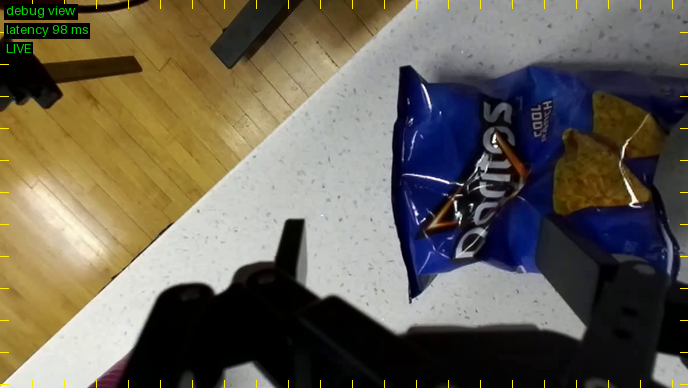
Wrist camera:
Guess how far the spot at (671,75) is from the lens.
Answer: 218 millimetres
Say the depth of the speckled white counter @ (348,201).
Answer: 282 millimetres
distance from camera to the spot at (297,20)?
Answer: 1116 millimetres
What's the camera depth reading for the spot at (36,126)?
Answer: 1422 millimetres
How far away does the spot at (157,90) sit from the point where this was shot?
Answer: 1276 millimetres
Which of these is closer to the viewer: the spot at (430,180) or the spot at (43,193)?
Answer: The spot at (430,180)
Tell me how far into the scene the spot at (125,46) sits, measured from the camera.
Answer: 1247 millimetres
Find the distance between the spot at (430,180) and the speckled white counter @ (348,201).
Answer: 66 millimetres
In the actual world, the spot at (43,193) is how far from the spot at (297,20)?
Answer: 1129 millimetres
